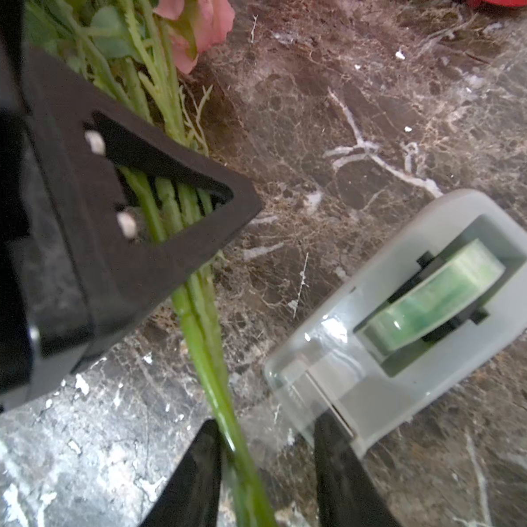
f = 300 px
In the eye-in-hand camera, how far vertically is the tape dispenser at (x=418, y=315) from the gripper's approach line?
up 28mm

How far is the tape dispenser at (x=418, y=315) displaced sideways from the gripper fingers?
right 50mm

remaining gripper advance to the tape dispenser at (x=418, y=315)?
around 20mm

